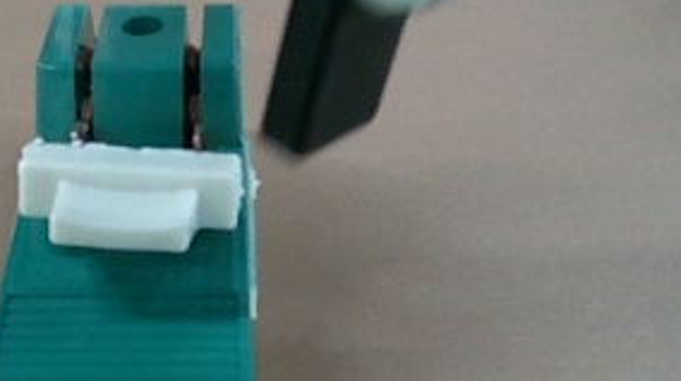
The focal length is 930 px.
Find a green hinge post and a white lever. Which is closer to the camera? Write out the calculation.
Green hinge post: pixel (140, 68), depth ≈ 18.4 cm
White lever: pixel (133, 192), depth ≈ 15.7 cm
Compare the depths: 15.7 < 18.4
Closer to the camera: white lever
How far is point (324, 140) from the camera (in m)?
0.165
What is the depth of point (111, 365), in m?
0.145
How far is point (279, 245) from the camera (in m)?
0.212
